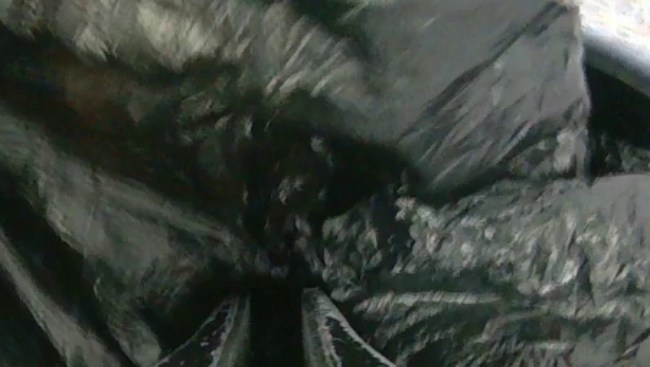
Pixel [433, 71] appears at a camera distance of 13 cm.
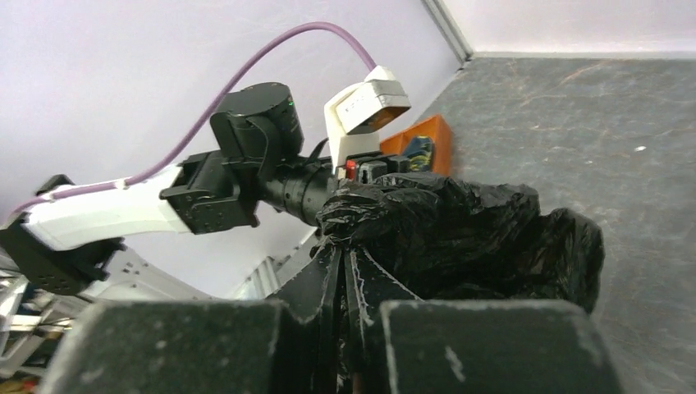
Pixel [363, 270] appears at a camera distance of 10 cm.
